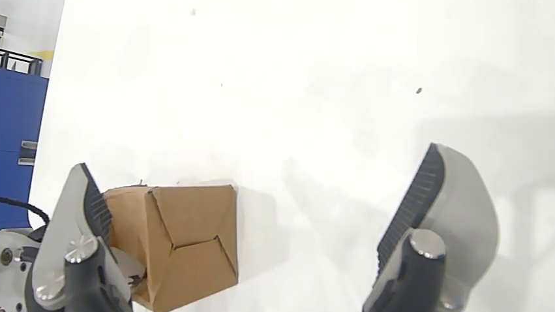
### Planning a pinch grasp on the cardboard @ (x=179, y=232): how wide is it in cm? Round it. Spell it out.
nine centimetres

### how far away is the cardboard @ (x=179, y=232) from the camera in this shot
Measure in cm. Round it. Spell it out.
twenty-two centimetres

